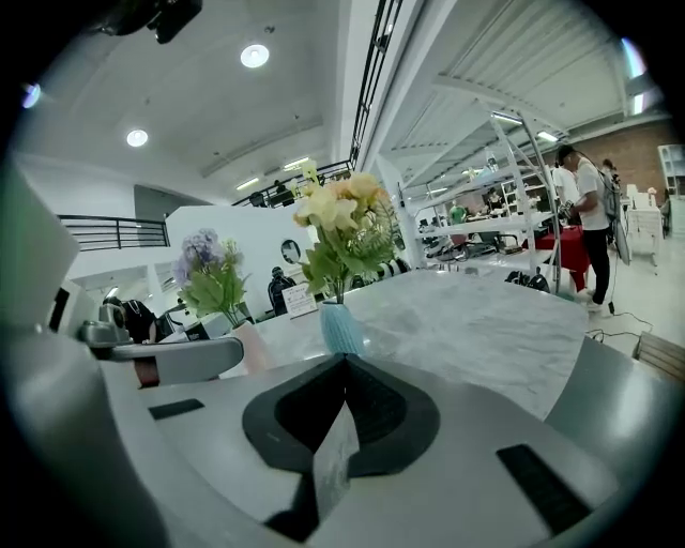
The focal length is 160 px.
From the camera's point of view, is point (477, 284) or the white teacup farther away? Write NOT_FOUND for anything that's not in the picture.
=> NOT_FOUND
Could you estimate how far the yellow flowers is from the camera (inches)? Write NOT_FOUND for anything that's not in the picture.
=> about 6in
Range to point (264, 202) (inches)?
=> about 194in
Depth reading at point (452, 165) (inches)?
=> about 68in
Any blue vase in view? (yes/no)
=> yes
